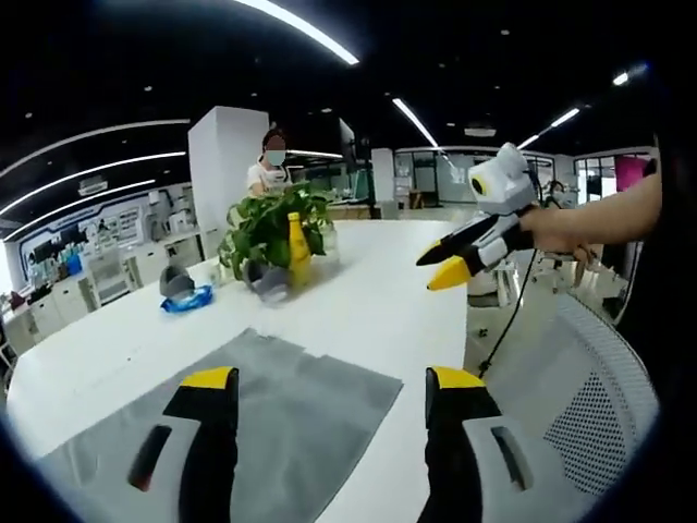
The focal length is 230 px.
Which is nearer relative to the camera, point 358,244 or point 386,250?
point 386,250

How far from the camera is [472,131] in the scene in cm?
421.6

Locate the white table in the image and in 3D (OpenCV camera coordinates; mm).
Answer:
(381, 294), at (104, 74, 567)

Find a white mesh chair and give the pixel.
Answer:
(594, 392)

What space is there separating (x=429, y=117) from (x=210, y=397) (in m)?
5.355

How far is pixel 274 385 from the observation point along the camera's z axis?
1.009ft

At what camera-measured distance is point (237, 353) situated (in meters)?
0.382

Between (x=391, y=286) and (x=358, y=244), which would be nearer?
(x=391, y=286)

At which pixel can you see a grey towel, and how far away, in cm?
(278,420), 24.4 cm

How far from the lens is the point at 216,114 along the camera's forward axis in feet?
8.118

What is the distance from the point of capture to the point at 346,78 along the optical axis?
8.541ft

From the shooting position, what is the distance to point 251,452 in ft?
0.623

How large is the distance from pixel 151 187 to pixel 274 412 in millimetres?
6453

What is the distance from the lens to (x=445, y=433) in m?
0.062

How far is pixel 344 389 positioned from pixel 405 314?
22.9 cm

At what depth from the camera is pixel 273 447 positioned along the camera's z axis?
0.201 m

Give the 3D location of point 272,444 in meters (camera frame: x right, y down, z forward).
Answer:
(-0.080, 0.214, 0.206)

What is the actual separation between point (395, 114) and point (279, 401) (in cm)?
506.0

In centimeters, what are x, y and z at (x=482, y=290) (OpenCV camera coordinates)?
(67.0, 11.9, 92.9)
